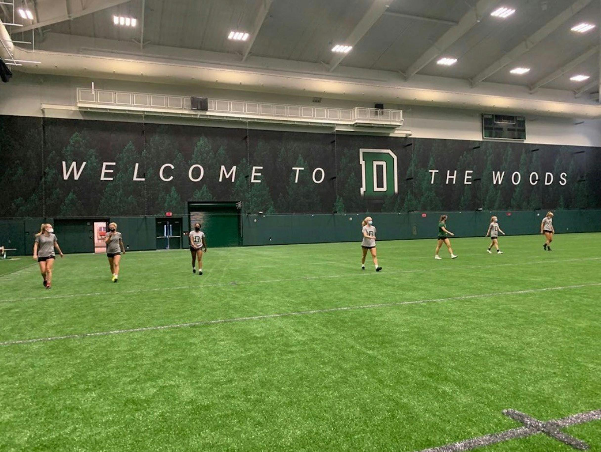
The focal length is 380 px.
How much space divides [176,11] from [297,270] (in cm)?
2178

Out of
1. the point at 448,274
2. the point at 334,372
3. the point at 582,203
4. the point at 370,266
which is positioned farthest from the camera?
the point at 582,203

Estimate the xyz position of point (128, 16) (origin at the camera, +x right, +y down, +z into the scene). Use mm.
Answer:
(-11412, -13870, 25188)

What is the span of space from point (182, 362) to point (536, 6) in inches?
1355

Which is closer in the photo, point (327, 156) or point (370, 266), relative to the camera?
point (370, 266)

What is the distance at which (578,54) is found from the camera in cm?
3362

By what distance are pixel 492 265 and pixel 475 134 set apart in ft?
98.5

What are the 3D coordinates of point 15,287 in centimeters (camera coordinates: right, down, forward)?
(-833, 180, 1110)

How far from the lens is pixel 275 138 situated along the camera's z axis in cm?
3272

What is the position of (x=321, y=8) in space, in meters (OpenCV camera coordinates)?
(1.46, -15.19, 26.55)

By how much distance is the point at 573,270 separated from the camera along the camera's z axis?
1159 cm

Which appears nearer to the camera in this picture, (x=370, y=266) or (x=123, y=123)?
(x=370, y=266)

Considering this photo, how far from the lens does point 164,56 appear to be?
93.0 feet

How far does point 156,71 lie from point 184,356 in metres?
26.9

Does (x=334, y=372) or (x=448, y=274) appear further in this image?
(x=448, y=274)

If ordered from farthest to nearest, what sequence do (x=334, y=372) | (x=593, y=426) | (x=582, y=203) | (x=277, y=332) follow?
(x=582, y=203), (x=277, y=332), (x=334, y=372), (x=593, y=426)

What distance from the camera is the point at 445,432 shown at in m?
2.84

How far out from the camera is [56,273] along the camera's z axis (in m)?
14.7

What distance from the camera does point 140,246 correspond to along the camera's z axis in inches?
1147

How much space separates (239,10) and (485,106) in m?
24.2

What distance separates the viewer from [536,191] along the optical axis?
134ft

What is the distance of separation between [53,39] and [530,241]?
119 feet

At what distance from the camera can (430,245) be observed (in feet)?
87.0
